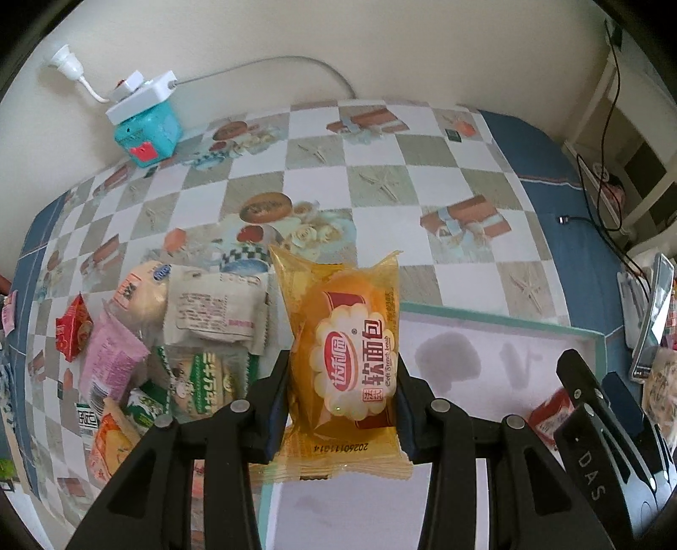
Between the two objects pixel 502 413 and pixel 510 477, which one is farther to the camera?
pixel 502 413

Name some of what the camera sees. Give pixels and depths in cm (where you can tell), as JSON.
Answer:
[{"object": "teal-rimmed box", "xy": [486, 315], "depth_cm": 16.8}, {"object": "yellow soft-bread packet", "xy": [350, 338], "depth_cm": 8.9}, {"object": "white plug block", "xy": [146, 97]}]

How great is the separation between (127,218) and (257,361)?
0.27m

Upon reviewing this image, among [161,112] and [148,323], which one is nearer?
[148,323]

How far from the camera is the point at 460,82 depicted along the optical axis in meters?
0.27

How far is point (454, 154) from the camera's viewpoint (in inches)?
10.45

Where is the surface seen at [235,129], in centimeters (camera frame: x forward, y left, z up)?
(29.8, 14.6, 23.0)

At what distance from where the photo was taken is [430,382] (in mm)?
178

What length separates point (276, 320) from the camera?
7.93 inches

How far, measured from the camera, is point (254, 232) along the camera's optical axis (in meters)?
0.23

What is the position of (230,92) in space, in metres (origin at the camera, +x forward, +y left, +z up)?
(0.275, 0.157, 0.290)

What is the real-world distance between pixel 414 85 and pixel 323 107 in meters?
0.15

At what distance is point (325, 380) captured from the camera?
8.2 centimetres

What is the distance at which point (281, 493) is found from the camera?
0.490 ft

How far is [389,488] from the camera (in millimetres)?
150

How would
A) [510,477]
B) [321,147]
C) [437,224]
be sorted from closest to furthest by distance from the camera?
[510,477] < [437,224] < [321,147]

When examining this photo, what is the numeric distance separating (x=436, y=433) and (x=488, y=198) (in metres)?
0.26

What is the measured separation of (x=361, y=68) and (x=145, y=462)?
0.43m
